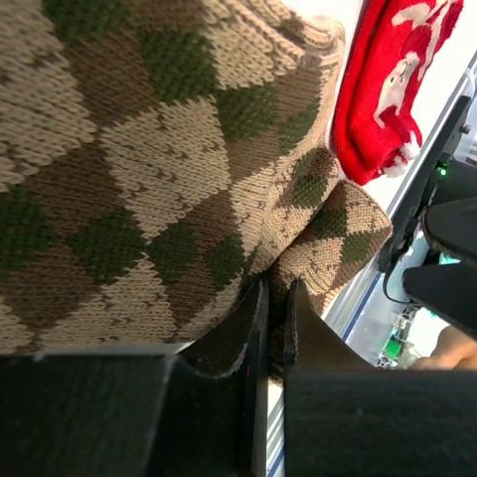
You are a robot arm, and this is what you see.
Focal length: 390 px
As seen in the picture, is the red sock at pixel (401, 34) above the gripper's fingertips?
Yes.

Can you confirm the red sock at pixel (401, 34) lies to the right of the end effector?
Yes.

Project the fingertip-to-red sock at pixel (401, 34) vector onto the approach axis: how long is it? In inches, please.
3.6 inches.

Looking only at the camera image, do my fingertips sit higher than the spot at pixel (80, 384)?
Yes.

